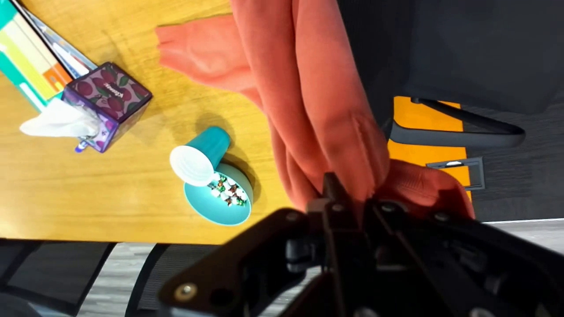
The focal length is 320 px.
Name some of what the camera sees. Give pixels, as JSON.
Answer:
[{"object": "sweatshirt", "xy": [304, 97]}]

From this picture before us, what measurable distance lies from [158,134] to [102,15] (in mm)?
257

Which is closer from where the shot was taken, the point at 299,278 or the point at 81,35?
the point at 299,278

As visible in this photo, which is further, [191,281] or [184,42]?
[184,42]

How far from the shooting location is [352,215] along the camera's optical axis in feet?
0.40

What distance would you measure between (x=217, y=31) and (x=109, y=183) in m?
0.58

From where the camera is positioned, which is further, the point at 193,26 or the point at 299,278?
the point at 193,26

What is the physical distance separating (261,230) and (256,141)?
1.829ft

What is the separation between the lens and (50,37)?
0.66 meters

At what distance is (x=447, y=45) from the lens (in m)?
0.73

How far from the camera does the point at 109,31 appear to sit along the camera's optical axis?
626 mm

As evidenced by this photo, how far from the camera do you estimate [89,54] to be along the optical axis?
0.67m

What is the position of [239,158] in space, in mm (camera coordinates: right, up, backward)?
(-96, 4, -700)

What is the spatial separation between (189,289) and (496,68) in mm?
848

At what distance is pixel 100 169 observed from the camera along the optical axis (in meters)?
0.87

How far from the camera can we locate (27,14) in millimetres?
644

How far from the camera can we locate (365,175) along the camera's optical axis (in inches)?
6.00

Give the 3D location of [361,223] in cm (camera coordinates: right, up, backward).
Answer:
(3.3, -2.7, -13.8)
